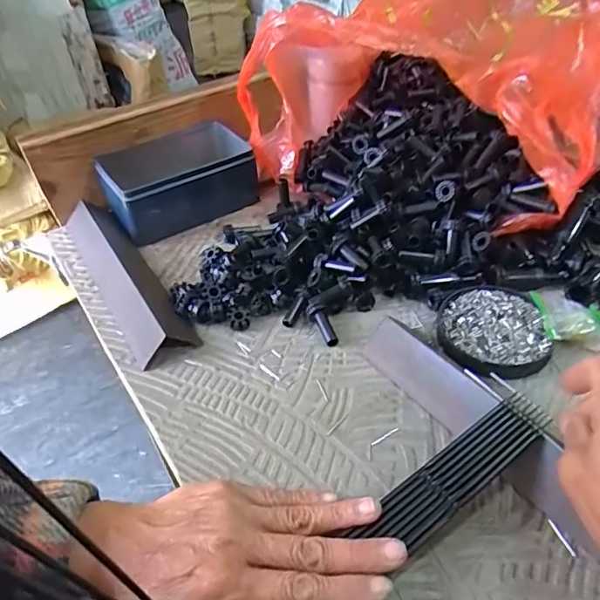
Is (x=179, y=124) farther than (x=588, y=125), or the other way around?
(x=179, y=124)

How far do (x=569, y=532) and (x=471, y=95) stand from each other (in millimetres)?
358

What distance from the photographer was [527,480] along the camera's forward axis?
0.310m

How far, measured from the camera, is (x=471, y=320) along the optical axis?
40.7 cm

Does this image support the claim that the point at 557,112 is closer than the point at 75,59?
Yes

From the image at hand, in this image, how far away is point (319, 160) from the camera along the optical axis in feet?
1.768

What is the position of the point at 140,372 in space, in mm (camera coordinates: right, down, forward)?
(-121, 55, 396)

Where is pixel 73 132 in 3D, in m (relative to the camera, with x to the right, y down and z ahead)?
(-0.227, -0.169, 0.525)

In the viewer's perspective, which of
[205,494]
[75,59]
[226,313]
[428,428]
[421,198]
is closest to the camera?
[205,494]

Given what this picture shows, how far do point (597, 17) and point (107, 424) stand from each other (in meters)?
1.326

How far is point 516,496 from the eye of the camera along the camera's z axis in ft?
1.006

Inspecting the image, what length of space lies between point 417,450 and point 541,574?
92mm

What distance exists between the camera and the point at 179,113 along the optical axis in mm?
572

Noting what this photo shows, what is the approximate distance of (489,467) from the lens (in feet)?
0.982

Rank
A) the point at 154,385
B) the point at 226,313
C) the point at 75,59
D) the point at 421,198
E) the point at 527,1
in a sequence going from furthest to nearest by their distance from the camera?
the point at 75,59 → the point at 527,1 → the point at 421,198 → the point at 226,313 → the point at 154,385

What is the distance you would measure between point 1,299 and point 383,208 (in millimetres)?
1570

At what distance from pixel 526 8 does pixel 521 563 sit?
1.648ft

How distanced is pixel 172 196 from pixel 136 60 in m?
1.800

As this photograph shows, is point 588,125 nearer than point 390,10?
Yes

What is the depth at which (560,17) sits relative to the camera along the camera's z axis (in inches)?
20.37

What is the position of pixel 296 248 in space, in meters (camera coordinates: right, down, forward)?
(-0.003, -0.044, 0.448)

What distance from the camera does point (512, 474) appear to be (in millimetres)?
314

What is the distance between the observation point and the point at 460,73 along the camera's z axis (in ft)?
1.502
